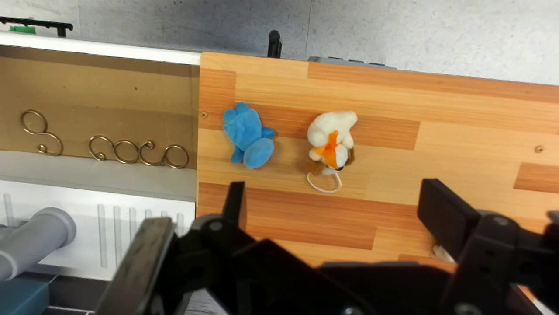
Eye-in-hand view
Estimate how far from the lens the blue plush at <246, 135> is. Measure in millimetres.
About 323 mm.
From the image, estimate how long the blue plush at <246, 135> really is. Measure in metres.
It's about 0.070 m long.
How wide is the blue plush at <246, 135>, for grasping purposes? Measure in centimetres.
My estimate is 4.6 cm.
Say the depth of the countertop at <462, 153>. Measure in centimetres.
It's roughly 35.3 cm from the lens.
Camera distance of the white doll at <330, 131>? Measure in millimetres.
334 mm, roughly.
